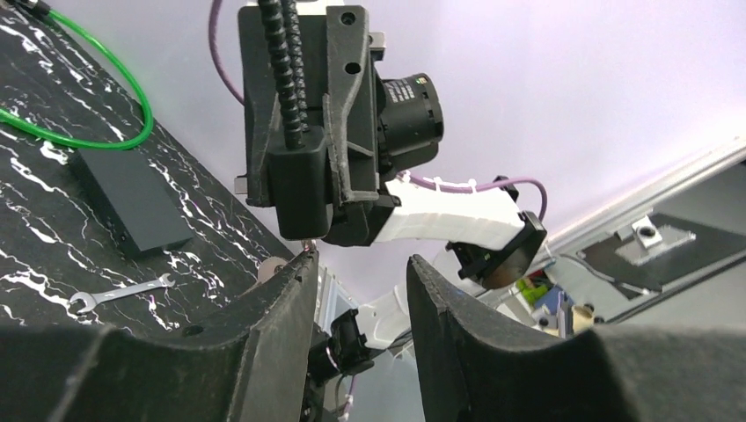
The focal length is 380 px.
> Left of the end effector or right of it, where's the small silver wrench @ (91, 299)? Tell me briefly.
From what I can see, left.
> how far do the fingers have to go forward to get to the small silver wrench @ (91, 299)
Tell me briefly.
About 11.1 cm.
